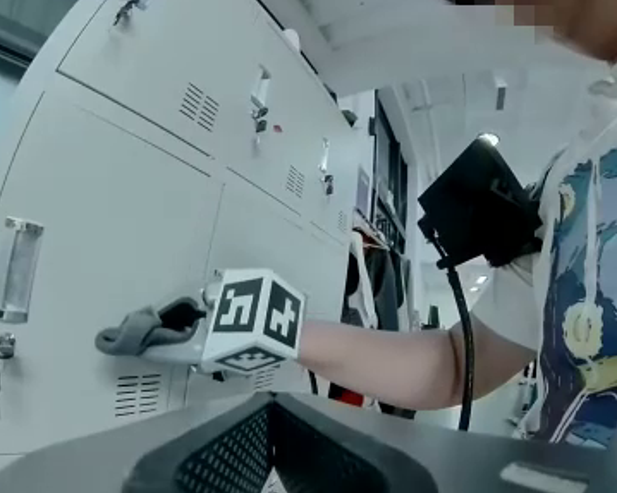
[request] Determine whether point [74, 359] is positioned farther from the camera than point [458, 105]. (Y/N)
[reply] N
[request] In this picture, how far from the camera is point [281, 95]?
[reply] The camera is 570 mm from point [281, 95].
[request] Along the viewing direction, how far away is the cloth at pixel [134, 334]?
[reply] I'd estimate 233 mm.
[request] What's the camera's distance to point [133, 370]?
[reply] I'd say 277 mm.
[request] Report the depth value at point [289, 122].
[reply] Depth: 598 mm.
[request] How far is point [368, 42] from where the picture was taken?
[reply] Somewhere near 1565 mm.
